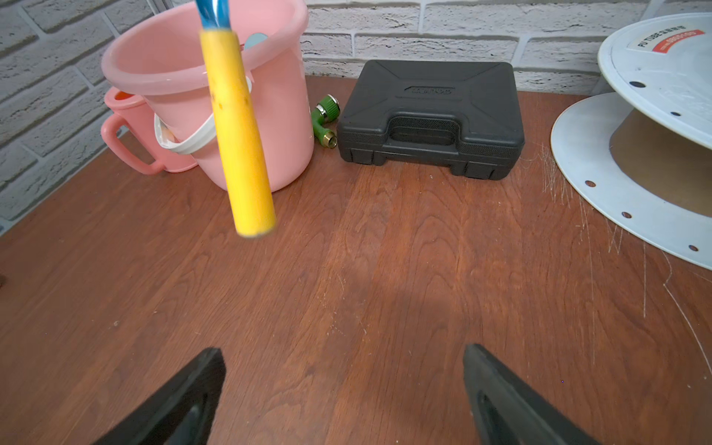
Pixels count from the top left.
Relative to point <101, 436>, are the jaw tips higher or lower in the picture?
In the picture, the jaw tips appear higher than point <101, 436>.
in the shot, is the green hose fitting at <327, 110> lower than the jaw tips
No.
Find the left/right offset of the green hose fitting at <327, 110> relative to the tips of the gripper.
Looks like 35 mm left.
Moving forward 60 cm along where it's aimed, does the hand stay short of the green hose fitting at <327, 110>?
No.
